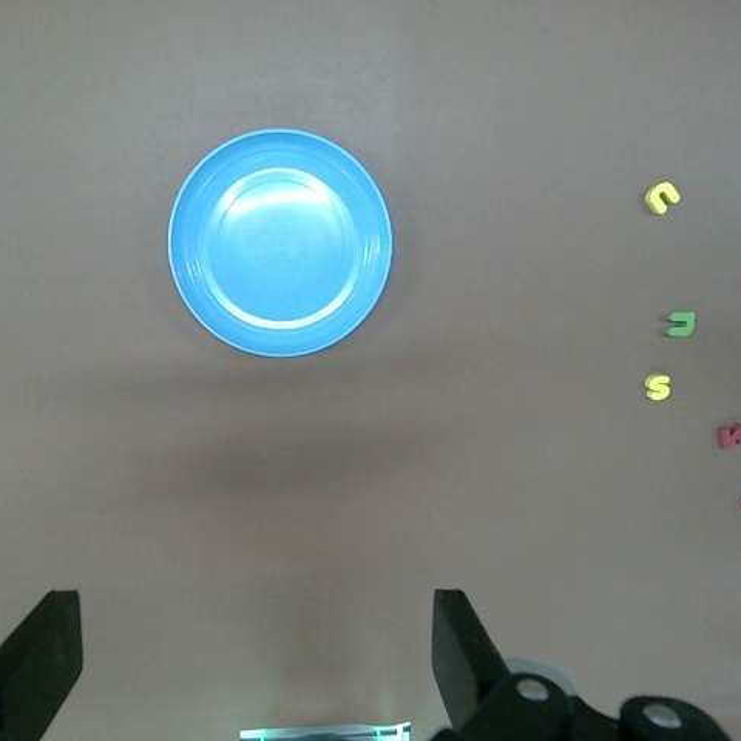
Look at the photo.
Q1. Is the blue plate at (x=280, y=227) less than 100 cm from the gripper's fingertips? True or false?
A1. True

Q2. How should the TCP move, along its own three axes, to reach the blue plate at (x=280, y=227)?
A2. 0.5 cm to the left / 16.4 cm up / 39.4 cm forward

